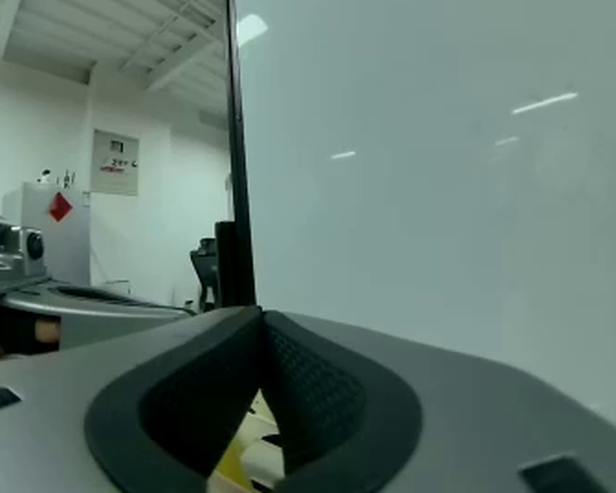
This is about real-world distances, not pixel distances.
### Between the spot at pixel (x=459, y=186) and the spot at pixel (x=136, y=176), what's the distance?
Approximately 2.69m.

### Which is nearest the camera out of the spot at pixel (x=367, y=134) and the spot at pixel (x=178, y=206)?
The spot at pixel (x=367, y=134).

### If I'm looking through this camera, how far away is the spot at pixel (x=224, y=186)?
Approximately 3.21m.

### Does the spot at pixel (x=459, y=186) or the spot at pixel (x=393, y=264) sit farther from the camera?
The spot at pixel (x=393, y=264).

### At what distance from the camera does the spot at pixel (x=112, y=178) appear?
Approximately 2.00m.

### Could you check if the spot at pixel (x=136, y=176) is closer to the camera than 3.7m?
Yes.

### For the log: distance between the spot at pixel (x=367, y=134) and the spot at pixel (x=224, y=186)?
Approximately 3.23m.

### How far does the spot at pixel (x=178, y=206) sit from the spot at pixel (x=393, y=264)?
Approximately 2.81m.

